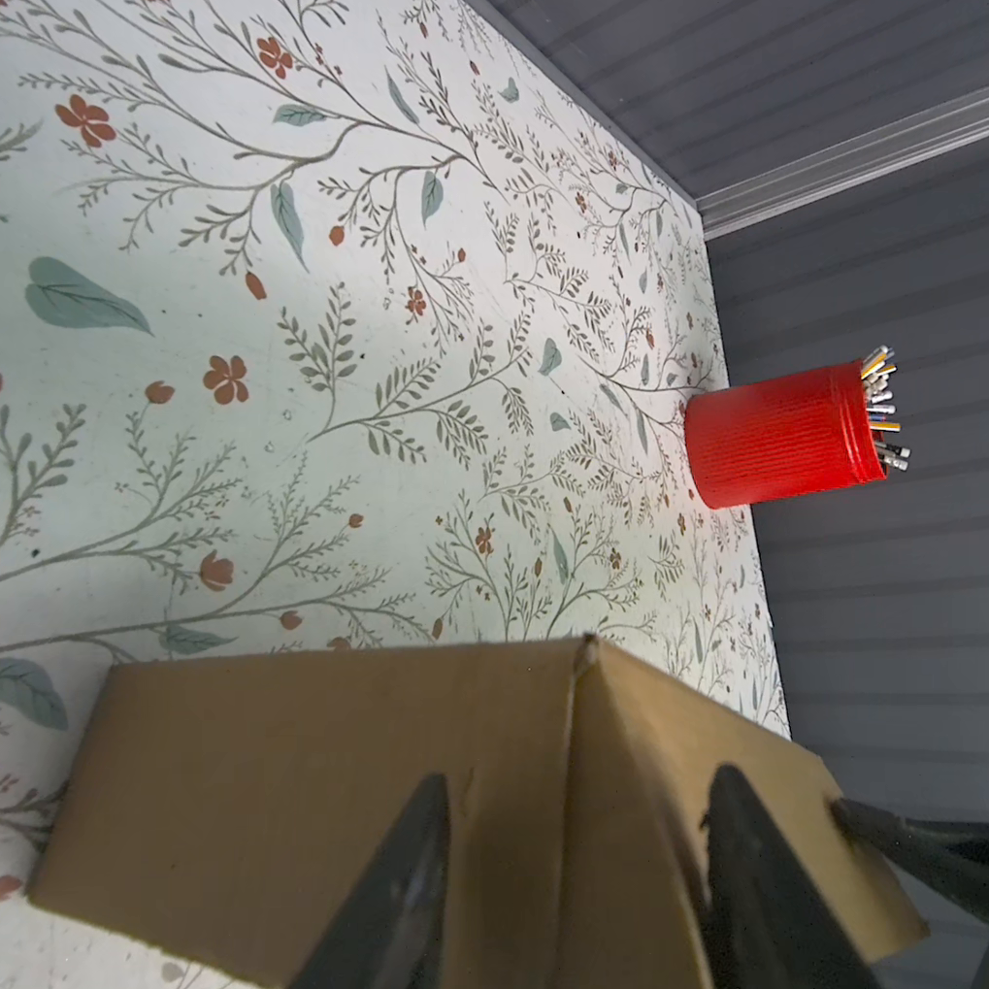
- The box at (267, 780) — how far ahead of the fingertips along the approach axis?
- About 2.6 cm.
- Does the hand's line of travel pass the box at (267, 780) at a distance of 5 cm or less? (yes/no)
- No.
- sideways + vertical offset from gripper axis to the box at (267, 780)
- Left by 6.0 cm and down by 2.7 cm.
